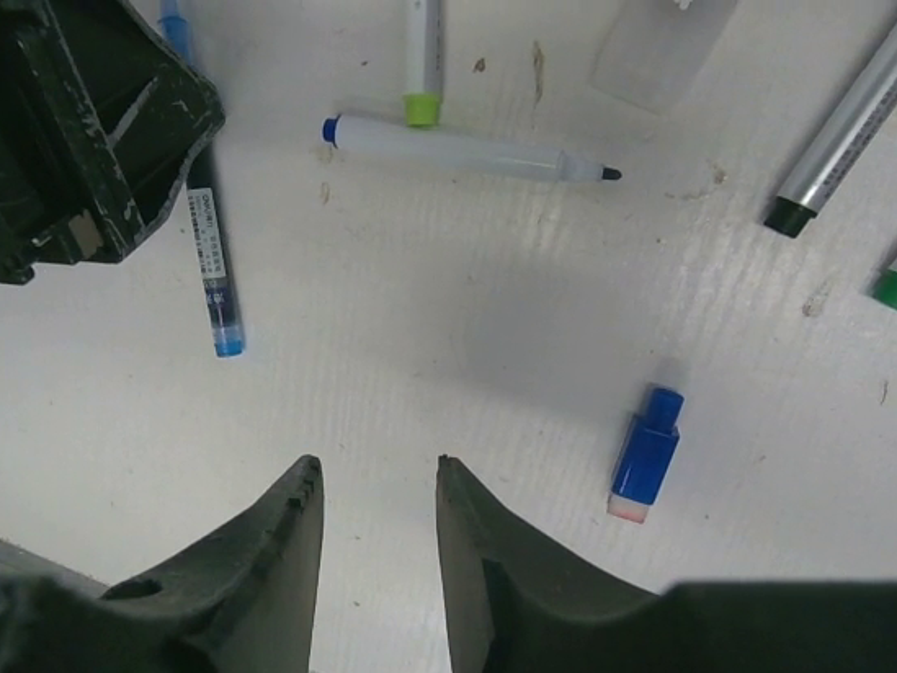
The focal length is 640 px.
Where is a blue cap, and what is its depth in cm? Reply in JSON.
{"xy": [651, 448], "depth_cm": 18.3}
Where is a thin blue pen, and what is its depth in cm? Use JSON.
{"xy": [214, 265], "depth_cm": 22.0}
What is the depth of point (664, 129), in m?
0.170
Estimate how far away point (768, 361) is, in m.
0.176
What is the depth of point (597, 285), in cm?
18.6
